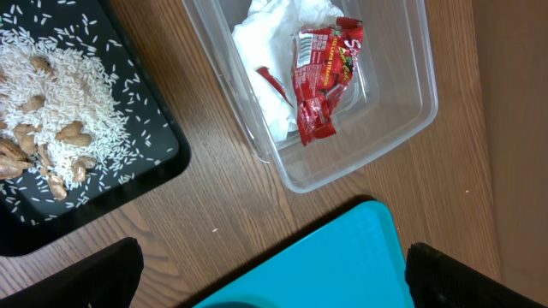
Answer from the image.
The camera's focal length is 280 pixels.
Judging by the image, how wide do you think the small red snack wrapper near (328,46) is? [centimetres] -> 6.0
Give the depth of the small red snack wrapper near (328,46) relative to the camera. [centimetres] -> 26.7
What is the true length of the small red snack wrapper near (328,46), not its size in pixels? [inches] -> 4.4
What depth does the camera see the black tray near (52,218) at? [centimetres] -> 27.4
